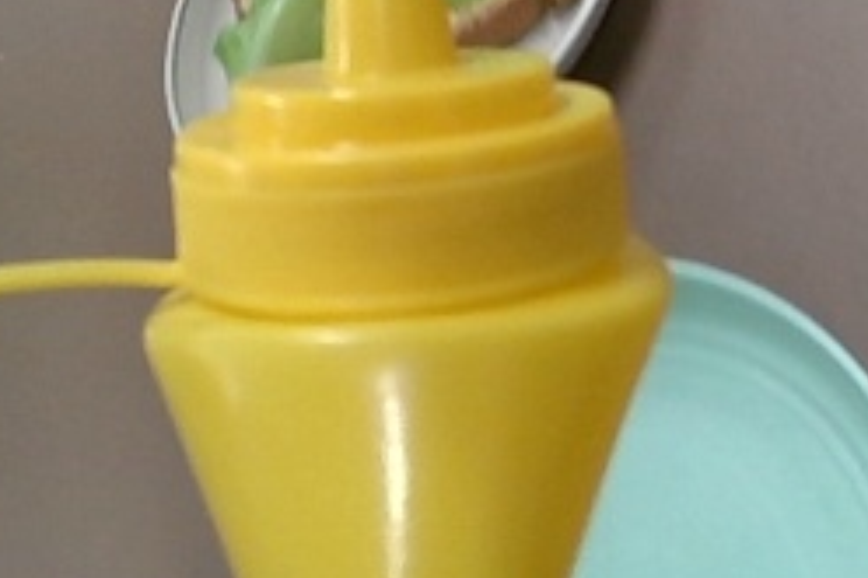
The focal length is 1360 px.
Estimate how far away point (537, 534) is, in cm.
10.6
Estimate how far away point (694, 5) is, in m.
0.431
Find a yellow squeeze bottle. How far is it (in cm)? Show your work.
Position in the image: (404, 334)
Opposite edges: (163, 303), (613, 435)
Size in the image = sqrt((613 - 163)^2 + (435 - 303)^2) = 469 px
Physical size ≈ 3.8 cm
Distance = focal length * physical size / size in the image = 1360 * 3.8 / 469 = 11.0 cm
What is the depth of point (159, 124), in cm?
54.1
